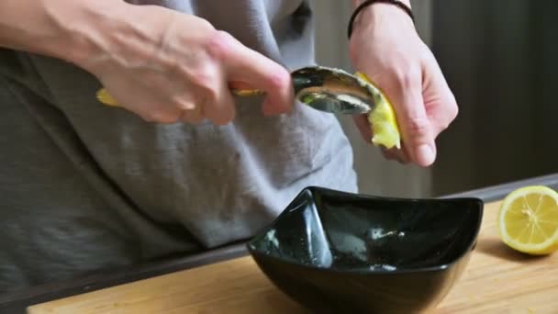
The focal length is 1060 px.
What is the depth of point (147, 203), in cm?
93.4
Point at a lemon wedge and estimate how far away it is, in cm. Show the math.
Location: (382, 117)
Opposite edges: (365, 74), (391, 147)
Apparent span = sqrt((391 - 365)^2 + (147 - 74)^2) = 77 px
Actual span ≈ 6.3 cm
Depth = focal length * actual span / apparent span = 1060 * 6.3 / 77 = 86.7 cm
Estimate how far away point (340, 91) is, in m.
0.834
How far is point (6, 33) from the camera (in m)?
0.809
